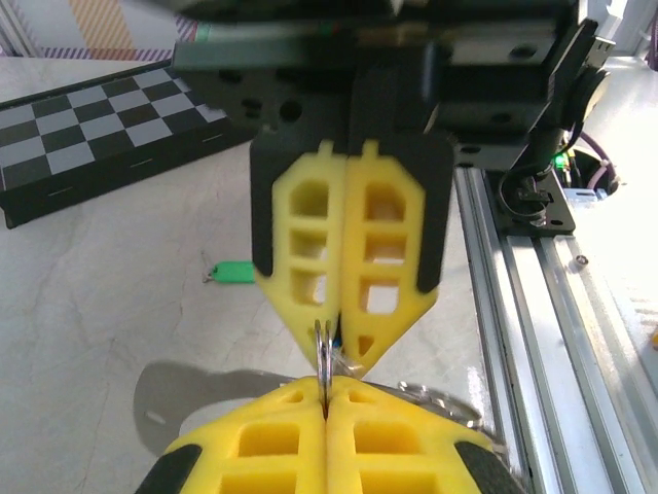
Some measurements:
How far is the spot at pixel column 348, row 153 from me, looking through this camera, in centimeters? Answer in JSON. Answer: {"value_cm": 10.0}
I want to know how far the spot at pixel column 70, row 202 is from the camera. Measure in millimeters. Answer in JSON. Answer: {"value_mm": 405}
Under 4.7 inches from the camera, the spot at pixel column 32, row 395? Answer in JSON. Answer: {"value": false}
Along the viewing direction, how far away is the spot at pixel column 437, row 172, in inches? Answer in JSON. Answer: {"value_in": 3.8}
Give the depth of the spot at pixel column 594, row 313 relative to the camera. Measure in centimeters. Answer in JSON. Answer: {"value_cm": 31.4}
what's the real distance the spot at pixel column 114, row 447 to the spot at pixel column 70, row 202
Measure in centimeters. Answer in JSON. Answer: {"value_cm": 25.9}
